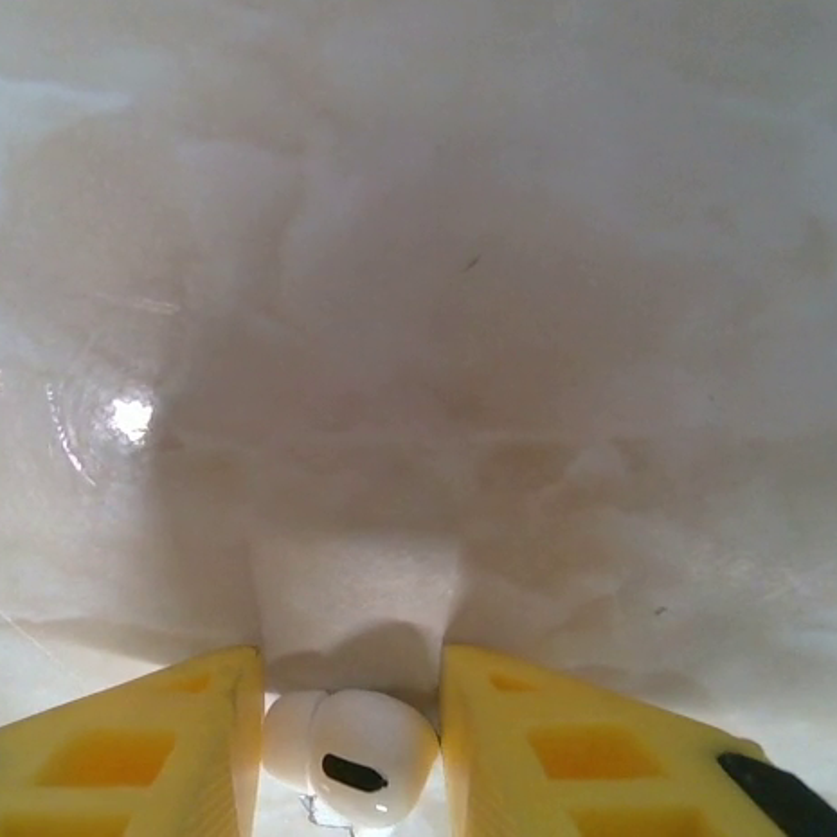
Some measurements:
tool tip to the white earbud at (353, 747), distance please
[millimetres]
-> 8 mm.
